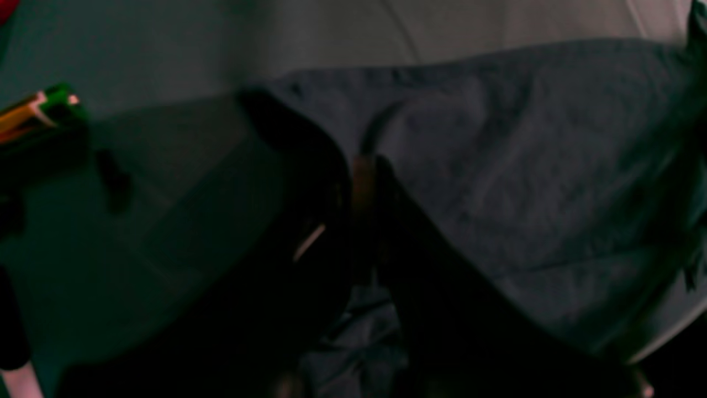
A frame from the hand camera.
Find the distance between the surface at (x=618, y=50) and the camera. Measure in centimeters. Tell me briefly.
21.1 centimetres from the camera.
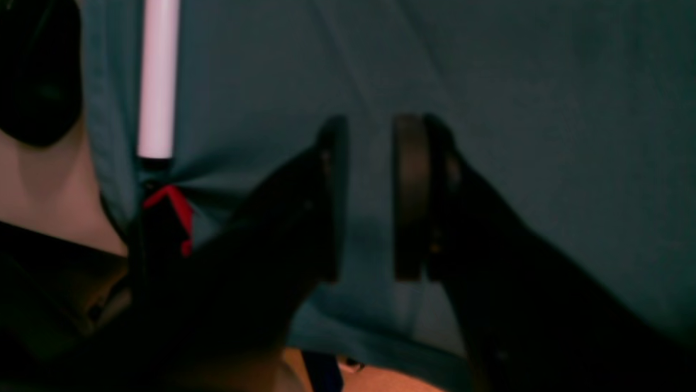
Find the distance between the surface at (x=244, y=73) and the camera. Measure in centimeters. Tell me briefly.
20.2 centimetres from the camera.
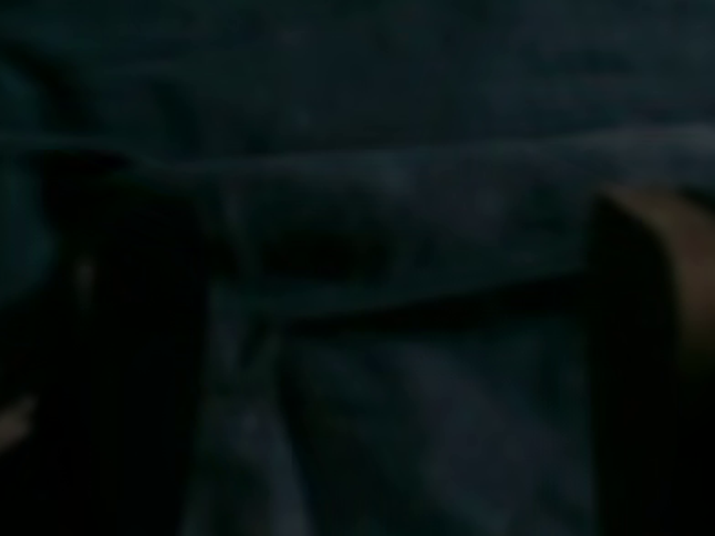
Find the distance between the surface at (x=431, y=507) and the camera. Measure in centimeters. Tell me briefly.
21.5 centimetres from the camera.
